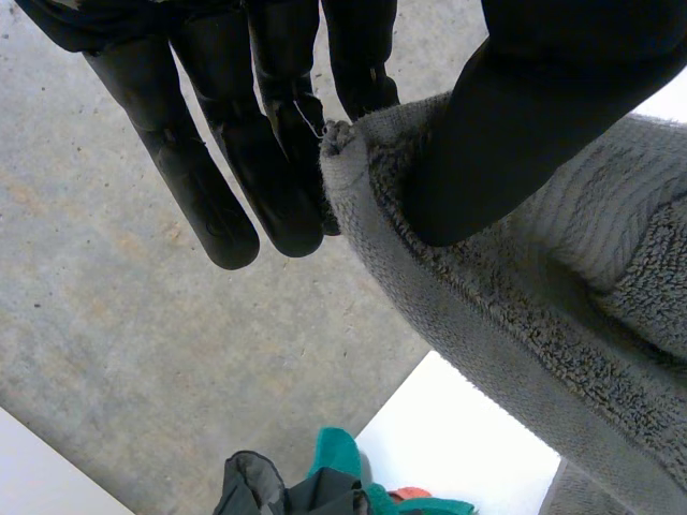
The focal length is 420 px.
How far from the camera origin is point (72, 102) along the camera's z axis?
58.6cm

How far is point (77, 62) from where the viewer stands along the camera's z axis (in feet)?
1.933

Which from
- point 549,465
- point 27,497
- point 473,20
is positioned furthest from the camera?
point 473,20

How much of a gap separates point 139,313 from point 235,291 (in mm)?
138

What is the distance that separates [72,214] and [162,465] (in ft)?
1.240

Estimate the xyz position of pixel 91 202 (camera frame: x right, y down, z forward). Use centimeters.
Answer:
(-35.5, -8.3, 58.8)

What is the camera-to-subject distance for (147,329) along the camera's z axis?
1.964 feet

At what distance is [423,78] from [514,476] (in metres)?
0.583

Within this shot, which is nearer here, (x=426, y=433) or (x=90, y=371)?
(x=426, y=433)

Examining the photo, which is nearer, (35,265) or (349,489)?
(349,489)

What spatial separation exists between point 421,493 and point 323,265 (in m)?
0.344

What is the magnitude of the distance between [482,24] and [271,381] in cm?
67.6

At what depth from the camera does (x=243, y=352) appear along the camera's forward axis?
2.041 feet

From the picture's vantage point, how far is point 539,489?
324 millimetres

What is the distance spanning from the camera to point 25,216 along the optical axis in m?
0.572

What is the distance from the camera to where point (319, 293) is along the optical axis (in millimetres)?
644

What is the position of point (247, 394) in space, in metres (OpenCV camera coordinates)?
(-0.144, 0.197, 0.622)

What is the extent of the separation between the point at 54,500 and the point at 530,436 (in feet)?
1.816

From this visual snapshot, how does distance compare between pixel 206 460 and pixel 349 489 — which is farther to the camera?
pixel 206 460

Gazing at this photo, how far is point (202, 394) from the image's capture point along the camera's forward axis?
0.610m

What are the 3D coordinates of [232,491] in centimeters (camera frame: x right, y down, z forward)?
(-11.2, 23.2, 41.9)

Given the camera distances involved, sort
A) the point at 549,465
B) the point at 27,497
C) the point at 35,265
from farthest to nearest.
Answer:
the point at 35,265 > the point at 27,497 > the point at 549,465

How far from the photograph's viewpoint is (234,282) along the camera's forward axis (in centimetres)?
62.2
